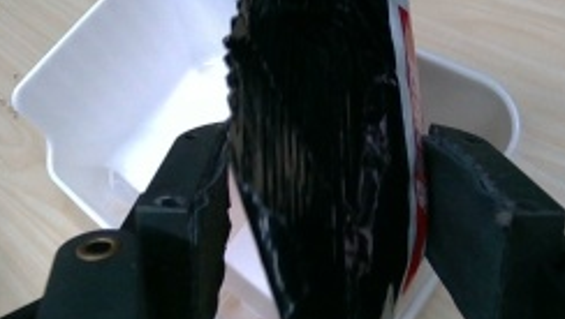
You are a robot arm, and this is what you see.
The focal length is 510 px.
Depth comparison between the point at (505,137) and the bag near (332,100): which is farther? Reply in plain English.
Looking at the point at (505,137) and the bag near (332,100), the one further back is the point at (505,137).
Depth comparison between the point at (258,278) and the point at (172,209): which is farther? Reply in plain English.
Looking at the point at (258,278) and the point at (172,209), the one further back is the point at (258,278).
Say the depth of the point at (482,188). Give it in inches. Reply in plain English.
The point at (482,188) appears at a camera distance of 3.0 in.
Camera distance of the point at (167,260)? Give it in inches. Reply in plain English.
The photo places the point at (167,260) at a depth of 2.9 in.
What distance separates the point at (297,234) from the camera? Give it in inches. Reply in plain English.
In camera coordinates, the point at (297,234) has a depth of 3.2 in.
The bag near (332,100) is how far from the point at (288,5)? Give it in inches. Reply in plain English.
Measured point to point, the point at (288,5) and the bag near (332,100) are 0.7 in apart.
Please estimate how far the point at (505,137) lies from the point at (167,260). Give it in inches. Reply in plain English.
From the point at (505,137) to the point at (167,260) it is 6.2 in.
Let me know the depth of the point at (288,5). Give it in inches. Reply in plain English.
The camera depth at the point at (288,5) is 3.3 in.
